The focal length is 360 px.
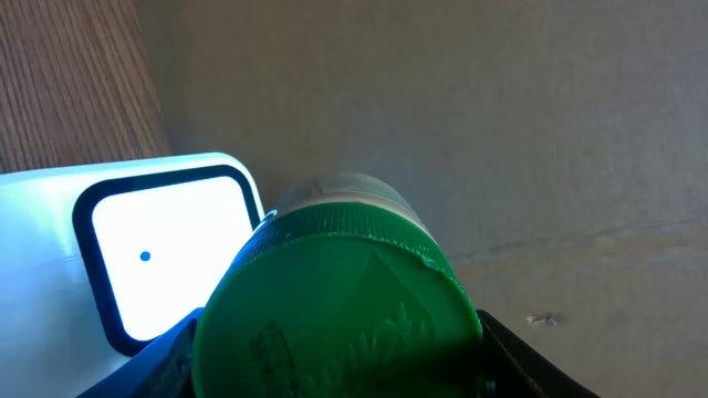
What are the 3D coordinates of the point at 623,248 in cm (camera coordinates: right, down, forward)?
(14.8, 2.8, 19.3)

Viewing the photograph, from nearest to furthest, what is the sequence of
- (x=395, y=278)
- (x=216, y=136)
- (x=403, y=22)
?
(x=395, y=278)
(x=403, y=22)
(x=216, y=136)

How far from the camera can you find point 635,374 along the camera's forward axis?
0.647ft

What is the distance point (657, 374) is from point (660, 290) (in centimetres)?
4.7

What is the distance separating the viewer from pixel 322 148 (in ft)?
0.81

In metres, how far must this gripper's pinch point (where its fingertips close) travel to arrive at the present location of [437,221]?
0.14

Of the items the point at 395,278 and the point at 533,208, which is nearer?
the point at 395,278

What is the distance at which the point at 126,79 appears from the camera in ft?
0.81

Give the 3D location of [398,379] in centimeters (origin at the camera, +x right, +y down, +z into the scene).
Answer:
(1.0, 3.9, 7.6)

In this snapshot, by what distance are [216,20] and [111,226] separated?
194 mm

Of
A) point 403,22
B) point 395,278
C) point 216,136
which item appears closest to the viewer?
point 395,278

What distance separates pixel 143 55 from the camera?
0.27m

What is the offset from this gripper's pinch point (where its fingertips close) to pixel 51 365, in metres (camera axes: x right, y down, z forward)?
(-0.099, 0.021, 0.024)

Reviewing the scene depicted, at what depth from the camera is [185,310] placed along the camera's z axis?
6.23 inches

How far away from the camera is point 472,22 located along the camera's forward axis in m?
0.21

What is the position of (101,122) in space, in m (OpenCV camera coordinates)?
(-0.156, -0.047, 0.222)

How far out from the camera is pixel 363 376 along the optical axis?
0.248 ft

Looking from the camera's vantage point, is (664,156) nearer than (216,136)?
Yes

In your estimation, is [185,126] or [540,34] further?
[185,126]

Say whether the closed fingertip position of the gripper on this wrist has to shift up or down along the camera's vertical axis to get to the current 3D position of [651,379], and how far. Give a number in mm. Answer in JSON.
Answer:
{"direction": "down", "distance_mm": 65}

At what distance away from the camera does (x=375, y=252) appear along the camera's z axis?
7.1cm

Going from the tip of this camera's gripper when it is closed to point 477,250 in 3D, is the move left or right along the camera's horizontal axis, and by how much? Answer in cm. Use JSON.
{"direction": "right", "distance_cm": 7.7}

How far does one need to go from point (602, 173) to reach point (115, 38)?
0.32 meters

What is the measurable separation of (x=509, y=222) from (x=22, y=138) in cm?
26.6

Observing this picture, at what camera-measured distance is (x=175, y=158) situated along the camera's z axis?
16.8 centimetres

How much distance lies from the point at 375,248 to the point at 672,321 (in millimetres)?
211

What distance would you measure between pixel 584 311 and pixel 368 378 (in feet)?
0.60
